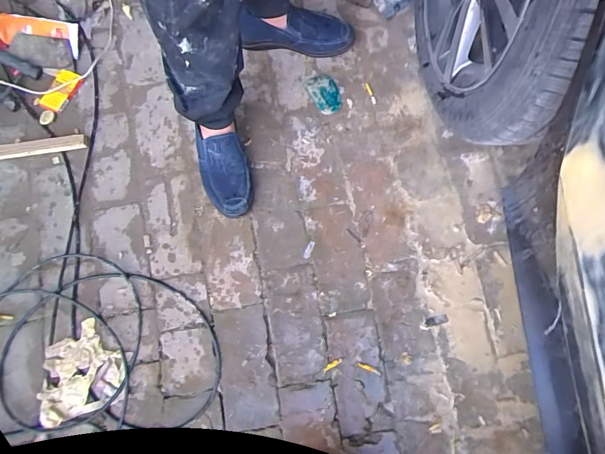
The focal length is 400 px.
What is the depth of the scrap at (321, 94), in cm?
94.2
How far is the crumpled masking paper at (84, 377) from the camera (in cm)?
76.8
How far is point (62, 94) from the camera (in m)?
0.922
